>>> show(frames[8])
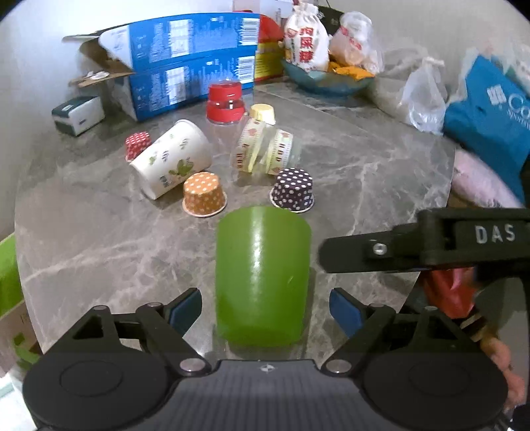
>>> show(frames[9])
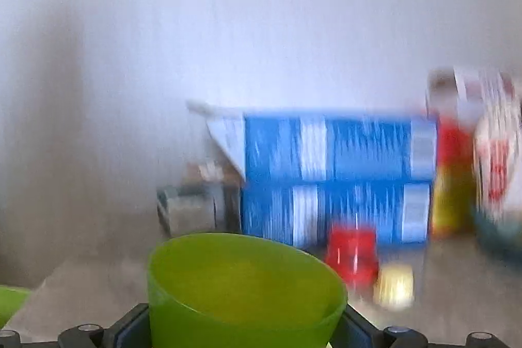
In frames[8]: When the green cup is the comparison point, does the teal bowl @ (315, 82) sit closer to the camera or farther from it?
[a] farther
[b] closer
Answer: [a] farther
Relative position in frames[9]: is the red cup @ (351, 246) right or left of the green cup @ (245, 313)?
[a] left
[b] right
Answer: [b] right
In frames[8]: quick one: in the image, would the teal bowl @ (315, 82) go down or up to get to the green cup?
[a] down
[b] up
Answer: [a] down
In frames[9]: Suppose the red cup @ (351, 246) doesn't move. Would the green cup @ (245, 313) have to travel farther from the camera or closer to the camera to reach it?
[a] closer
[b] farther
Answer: [b] farther
